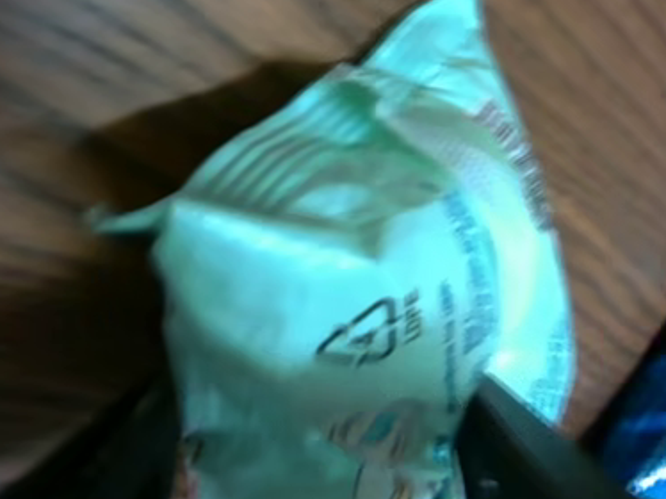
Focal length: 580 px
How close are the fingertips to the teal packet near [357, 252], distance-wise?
My estimate: 3.4 centimeters.
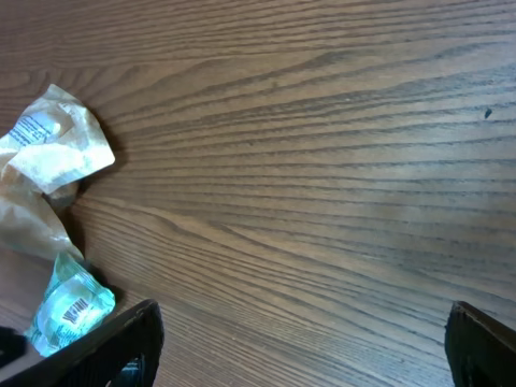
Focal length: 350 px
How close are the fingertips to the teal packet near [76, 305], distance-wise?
My estimate: 30.4 centimeters.
